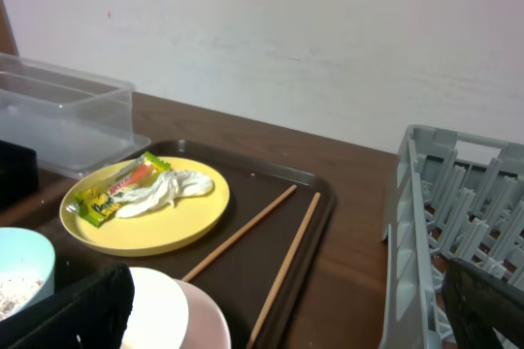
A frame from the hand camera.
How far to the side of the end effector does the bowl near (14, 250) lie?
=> Just about 234 mm left.
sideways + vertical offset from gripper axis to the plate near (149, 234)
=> The gripper should go 145 mm left and 132 mm down.
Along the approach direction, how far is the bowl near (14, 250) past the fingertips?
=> I'd say 146 mm.
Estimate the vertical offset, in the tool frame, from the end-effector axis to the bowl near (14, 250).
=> The gripper's vertical error to the bowl near (14, 250), expressed in its own frame, is 103 mm down.
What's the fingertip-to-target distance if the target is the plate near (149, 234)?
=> roughly 289 mm
